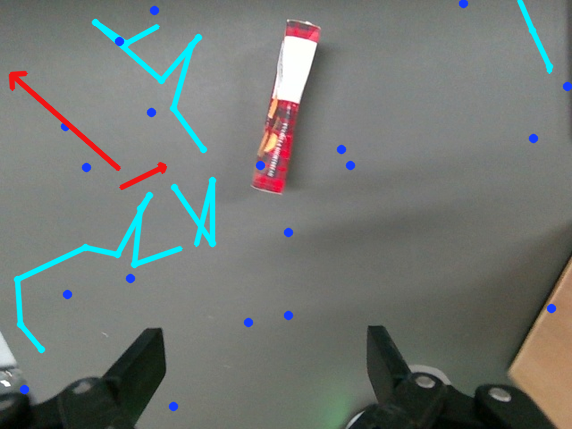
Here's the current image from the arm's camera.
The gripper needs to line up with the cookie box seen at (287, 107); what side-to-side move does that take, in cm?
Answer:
1.2 centimeters to the right.
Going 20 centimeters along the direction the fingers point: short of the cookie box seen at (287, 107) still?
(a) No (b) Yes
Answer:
b
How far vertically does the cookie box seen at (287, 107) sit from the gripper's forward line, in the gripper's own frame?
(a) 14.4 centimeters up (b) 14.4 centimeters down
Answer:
a
